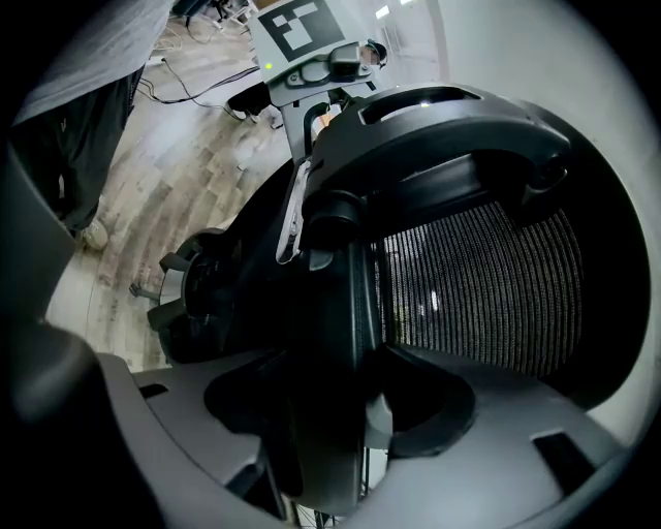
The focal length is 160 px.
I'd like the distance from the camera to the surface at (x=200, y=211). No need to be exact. Approximately 3 feet
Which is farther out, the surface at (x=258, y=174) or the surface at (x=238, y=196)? The surface at (x=258, y=174)
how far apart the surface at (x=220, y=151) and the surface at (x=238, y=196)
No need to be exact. Approximately 2 feet
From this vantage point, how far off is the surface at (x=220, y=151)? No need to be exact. Approximately 4 feet
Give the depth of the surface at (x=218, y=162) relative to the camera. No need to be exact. Approximately 4 feet
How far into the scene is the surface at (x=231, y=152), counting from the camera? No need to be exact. Approximately 4 feet
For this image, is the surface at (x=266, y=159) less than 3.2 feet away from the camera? No
